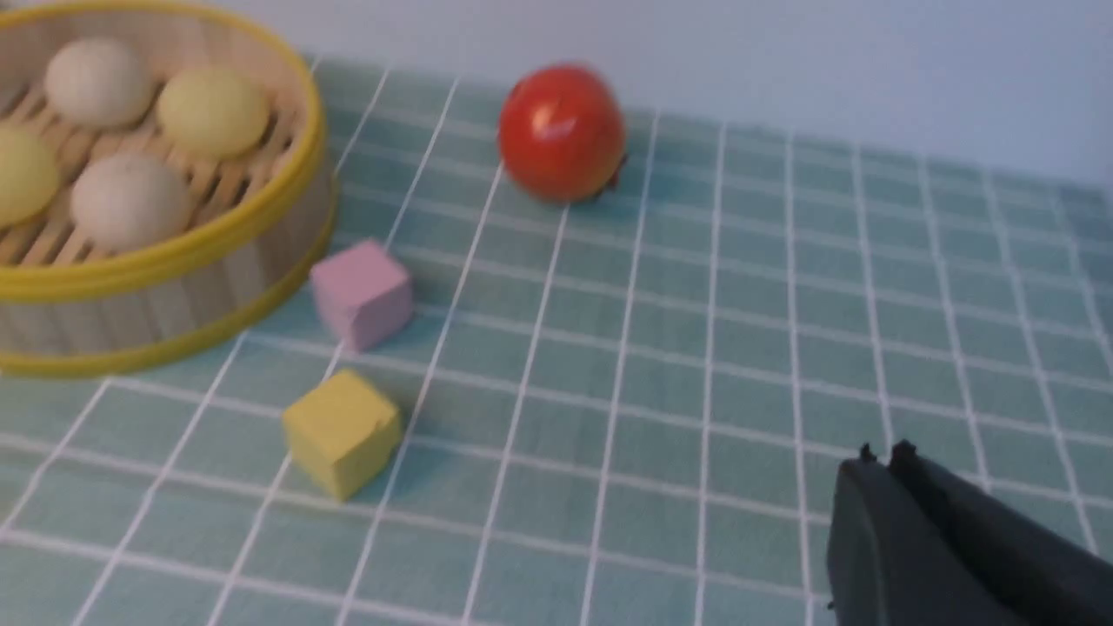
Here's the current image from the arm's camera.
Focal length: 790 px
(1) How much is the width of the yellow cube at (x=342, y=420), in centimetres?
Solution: about 4.8 centimetres
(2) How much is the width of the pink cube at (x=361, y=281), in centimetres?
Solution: about 5.3 centimetres
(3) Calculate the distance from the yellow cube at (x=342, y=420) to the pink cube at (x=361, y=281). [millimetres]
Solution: about 84 millimetres
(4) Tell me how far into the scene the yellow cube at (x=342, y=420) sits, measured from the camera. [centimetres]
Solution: about 34.2 centimetres
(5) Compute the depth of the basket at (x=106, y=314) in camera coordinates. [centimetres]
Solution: about 35.9 centimetres
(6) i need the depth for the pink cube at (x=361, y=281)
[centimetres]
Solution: about 39.6 centimetres
